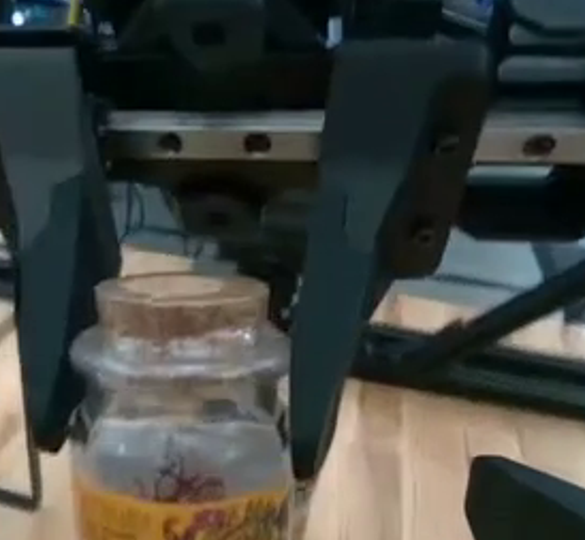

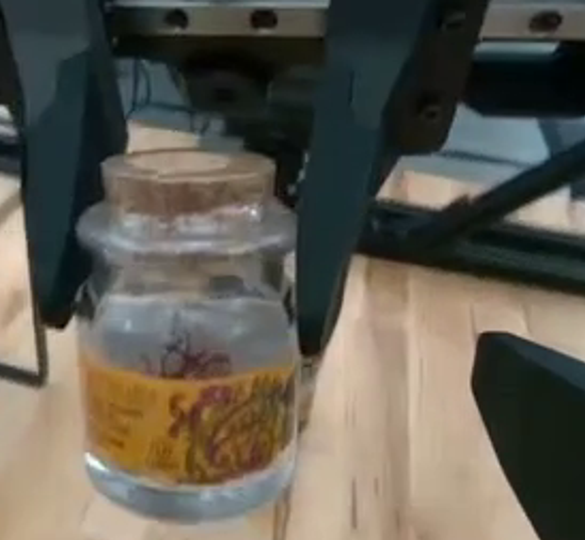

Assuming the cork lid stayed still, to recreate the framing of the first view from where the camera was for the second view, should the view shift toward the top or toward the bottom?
toward the top

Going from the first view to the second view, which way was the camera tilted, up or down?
down

